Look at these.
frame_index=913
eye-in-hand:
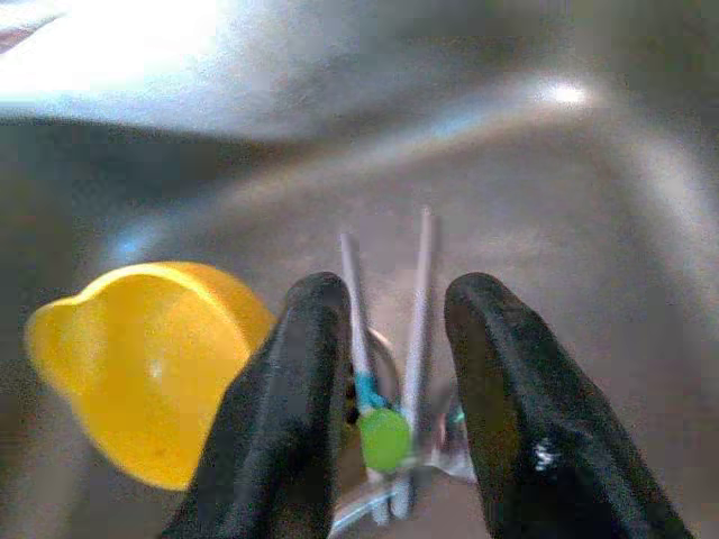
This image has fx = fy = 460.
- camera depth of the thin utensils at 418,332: 22 centimeters
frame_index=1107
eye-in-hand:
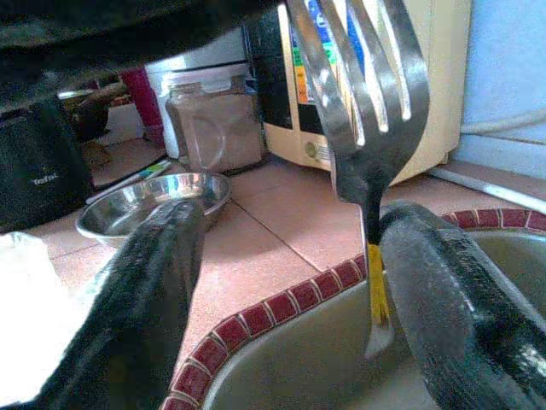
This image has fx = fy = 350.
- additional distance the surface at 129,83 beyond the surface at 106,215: 28 centimeters
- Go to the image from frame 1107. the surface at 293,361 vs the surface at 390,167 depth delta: 15 centimeters
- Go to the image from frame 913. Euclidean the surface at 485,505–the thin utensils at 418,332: 14 centimeters
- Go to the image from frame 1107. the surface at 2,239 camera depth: 40 centimeters
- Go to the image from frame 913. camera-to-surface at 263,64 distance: 21 centimeters
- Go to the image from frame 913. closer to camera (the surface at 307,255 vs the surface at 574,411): the surface at 574,411
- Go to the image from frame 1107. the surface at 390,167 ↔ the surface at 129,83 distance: 67 centimeters
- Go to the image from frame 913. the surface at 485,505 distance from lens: 7 centimeters
